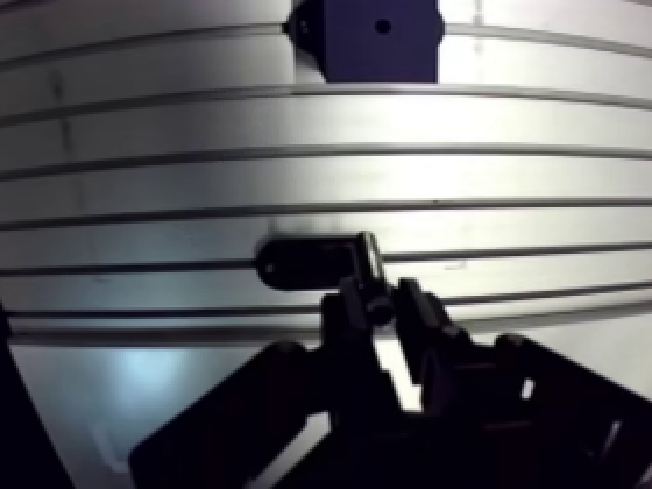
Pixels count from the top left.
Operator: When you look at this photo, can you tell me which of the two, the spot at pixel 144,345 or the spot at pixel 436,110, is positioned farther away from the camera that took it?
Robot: the spot at pixel 144,345
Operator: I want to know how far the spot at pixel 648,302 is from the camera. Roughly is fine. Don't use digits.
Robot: forty-nine centimetres
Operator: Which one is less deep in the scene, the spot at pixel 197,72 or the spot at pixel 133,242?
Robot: the spot at pixel 197,72
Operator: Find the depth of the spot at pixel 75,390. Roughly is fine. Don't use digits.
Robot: forty-eight centimetres
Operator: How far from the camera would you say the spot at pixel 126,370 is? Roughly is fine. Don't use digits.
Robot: forty-seven centimetres
